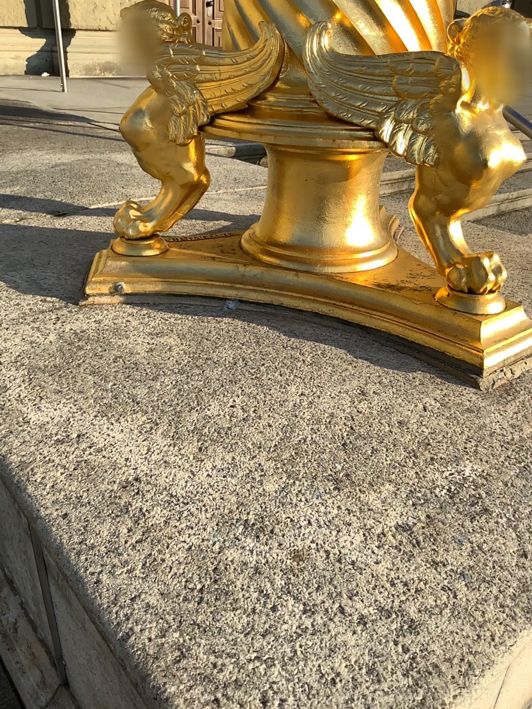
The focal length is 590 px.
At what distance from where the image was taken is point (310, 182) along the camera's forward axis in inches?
42.2

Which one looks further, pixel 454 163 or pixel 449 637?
pixel 454 163

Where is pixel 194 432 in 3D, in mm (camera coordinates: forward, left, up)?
(751, 90, -109)

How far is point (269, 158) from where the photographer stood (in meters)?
1.12

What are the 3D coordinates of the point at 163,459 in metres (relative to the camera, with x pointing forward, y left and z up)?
(0.70, 0.12, -0.13)

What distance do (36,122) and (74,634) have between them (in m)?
2.46

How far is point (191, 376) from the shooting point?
0.87 metres

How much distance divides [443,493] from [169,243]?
73 centimetres

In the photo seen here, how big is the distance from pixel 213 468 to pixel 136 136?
0.65 m

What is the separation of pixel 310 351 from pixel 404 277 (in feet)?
0.80

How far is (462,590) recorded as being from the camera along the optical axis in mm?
554

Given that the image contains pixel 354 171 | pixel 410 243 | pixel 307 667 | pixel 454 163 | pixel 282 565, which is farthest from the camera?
pixel 410 243

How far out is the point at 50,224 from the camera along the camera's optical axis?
4.90 feet

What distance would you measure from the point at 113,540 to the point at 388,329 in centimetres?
58

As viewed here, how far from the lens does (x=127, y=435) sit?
743mm

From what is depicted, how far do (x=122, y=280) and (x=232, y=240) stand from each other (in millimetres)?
235

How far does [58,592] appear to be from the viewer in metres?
1.25

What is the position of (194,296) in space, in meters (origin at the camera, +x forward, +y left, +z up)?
(1.11, 0.13, 0.09)

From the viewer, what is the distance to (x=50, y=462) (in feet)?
2.29

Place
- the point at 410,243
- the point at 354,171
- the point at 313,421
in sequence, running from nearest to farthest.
the point at 313,421, the point at 354,171, the point at 410,243

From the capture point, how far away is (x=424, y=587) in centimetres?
55

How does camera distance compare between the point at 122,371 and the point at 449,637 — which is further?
the point at 122,371
